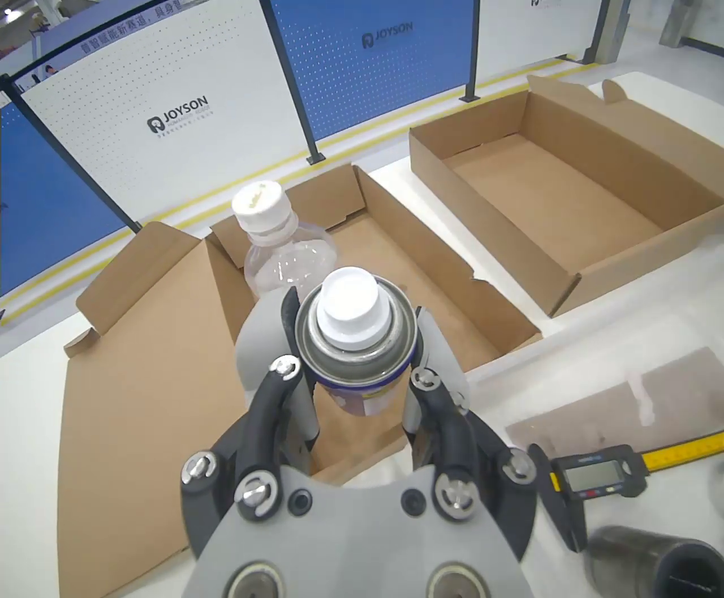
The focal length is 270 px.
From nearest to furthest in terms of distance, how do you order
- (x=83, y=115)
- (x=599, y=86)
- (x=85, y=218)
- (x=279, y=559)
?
(x=279, y=559), (x=599, y=86), (x=83, y=115), (x=85, y=218)

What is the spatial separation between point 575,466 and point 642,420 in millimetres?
85

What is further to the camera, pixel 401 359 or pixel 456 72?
pixel 456 72

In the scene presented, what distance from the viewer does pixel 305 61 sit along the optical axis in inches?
67.32

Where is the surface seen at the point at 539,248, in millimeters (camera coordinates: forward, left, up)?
(238, -164, 56)

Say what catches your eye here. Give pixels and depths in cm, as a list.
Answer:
- spray can (354, 316): 9.0 cm

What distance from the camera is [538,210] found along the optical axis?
0.35 metres

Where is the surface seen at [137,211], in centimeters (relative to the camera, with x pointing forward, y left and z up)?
(195.5, 164.9, 74.8)

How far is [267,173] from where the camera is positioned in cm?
214.6

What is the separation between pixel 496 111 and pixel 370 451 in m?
0.51

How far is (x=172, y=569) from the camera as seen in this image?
8.20 inches

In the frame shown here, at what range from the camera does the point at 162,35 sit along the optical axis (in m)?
1.35

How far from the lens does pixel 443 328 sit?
11.19 inches

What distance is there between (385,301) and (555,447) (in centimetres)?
21.9

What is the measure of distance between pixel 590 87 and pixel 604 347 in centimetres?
61.3

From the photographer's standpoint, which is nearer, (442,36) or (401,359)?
(401,359)

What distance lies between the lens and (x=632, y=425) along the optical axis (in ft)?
0.68

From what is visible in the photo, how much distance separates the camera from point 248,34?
1501 mm
